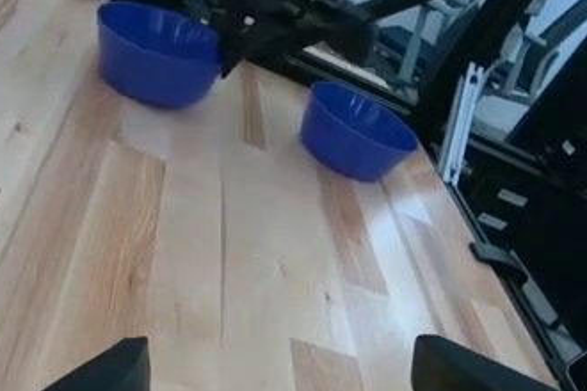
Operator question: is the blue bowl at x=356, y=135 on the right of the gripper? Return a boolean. true
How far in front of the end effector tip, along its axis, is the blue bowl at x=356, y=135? 438 millimeters
